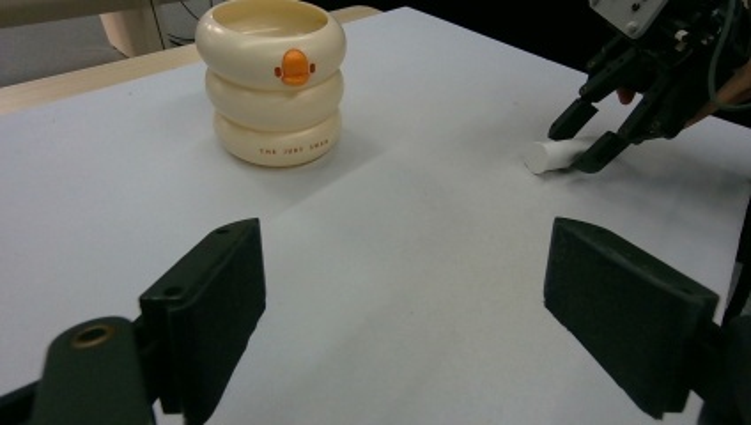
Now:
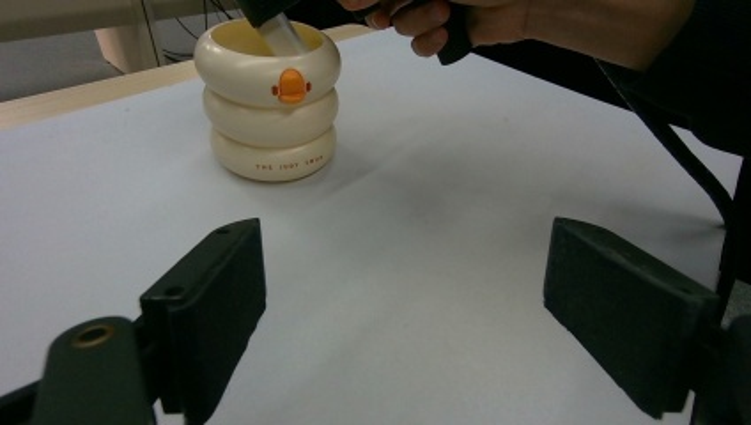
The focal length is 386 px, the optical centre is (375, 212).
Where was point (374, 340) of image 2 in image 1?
[380, 328]
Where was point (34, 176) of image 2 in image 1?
[37, 160]
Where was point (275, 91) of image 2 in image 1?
[278, 72]
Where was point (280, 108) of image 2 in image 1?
[284, 91]
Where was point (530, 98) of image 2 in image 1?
[541, 81]
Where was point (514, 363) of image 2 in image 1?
[522, 353]
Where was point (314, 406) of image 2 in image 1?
[318, 394]
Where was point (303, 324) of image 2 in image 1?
[308, 312]
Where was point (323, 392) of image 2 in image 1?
[327, 380]
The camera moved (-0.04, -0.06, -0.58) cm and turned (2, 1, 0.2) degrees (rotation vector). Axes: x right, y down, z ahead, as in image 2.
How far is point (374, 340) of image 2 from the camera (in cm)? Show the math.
In image 1: (380, 328)
Lens distortion: small
Corrected for the turn = (380, 328) rotated by (-2, -1, -0.2) degrees = (374, 343)
Disparity in y = 343 − 340 = 3 px, too small to triangulate
Estimated depth ≈ 21.8 cm
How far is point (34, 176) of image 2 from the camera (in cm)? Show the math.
In image 1: (37, 160)
Lens distortion: small
Corrected for the turn = (37, 160) rotated by (-2, -1, -0.2) degrees = (26, 174)
Disparity in x = 26 − 34 = -8 px, too small to triangulate
Estimated depth ≈ 28.7 cm
